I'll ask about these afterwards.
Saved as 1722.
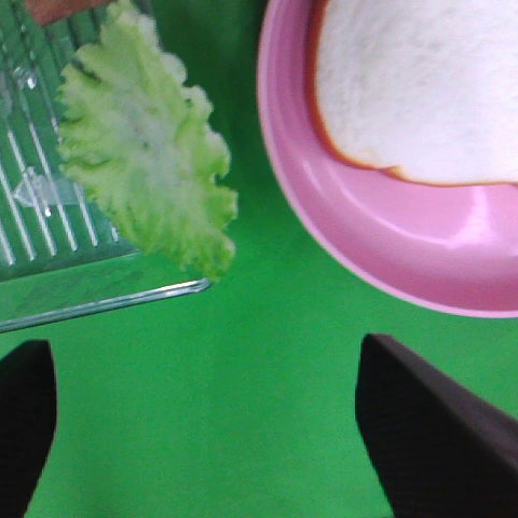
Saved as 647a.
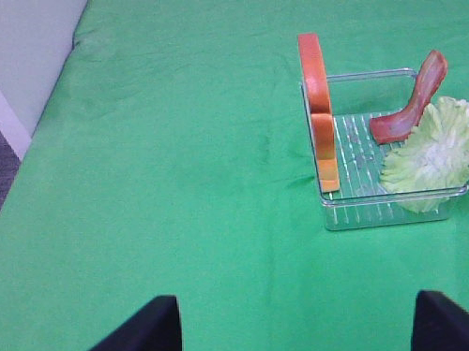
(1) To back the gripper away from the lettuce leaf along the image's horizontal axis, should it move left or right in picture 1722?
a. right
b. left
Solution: a.
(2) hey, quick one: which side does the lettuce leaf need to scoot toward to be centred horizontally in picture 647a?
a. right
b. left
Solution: b.
